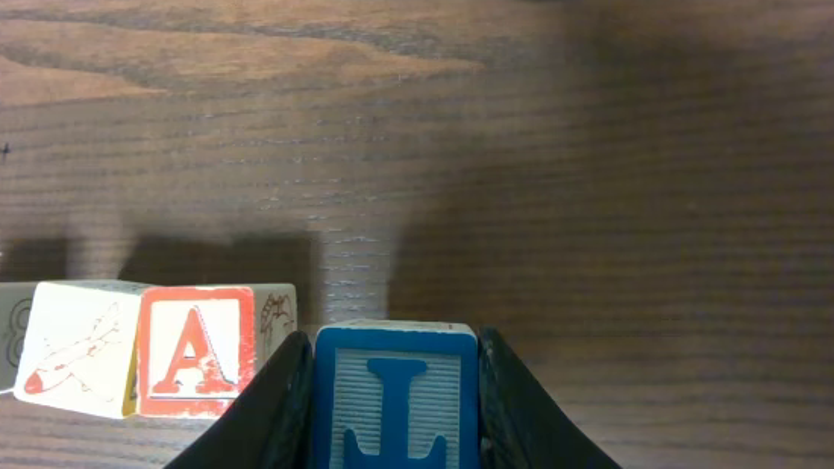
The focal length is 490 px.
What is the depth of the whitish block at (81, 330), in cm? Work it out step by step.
Real size ≈ 3.1 cm
Opposite edges: (72, 411), (88, 281)
Size in pixels = sqrt((88 - 72)^2 + (411 - 281)^2) = 131 px
Distance = focal length * real size / size in pixels = 490 * 3.1 / 131 = 11.6 cm
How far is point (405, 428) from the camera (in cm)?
8.1
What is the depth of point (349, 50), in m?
0.15
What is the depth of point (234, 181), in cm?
15.3
